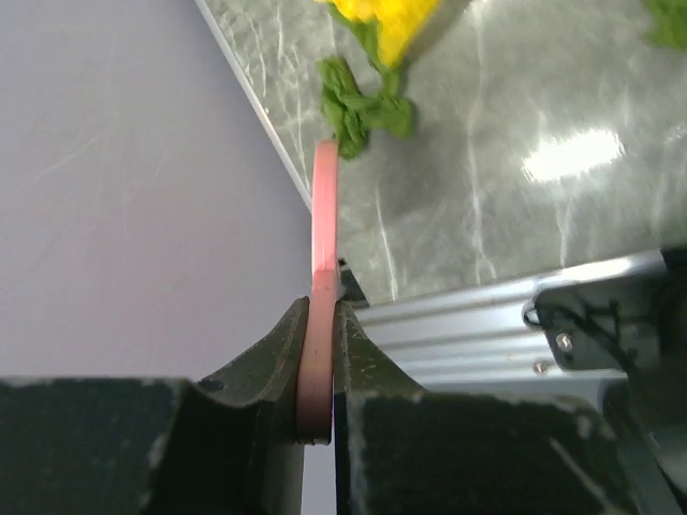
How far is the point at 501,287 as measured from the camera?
32.1 centimetres

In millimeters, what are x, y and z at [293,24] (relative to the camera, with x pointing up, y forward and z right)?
(174, 307, -36)

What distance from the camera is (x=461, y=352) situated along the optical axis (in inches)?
14.59

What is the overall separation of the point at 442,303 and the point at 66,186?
11.56 inches

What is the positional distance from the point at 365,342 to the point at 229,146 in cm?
32.0

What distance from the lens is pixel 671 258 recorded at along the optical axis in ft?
0.824

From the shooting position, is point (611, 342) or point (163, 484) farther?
point (611, 342)

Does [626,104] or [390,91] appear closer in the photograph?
[626,104]

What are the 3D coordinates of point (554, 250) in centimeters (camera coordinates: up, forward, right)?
(0.7, 28.7, 14.6)

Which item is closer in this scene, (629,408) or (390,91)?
(629,408)

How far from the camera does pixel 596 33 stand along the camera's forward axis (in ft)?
0.725

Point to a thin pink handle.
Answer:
(323, 268)

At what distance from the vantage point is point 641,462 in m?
0.166

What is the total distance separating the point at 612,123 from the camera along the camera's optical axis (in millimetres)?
236

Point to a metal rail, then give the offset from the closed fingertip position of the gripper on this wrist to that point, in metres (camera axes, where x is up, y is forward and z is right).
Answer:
(483, 322), offset (-0.034, 0.196, 0.122)

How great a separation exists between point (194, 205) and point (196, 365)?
0.416 ft

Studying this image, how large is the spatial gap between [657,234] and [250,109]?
1.113 feet

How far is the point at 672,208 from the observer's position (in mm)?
240

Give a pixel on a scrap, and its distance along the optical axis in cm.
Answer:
(359, 99), 29.6 cm

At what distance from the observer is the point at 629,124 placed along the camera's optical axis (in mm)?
232
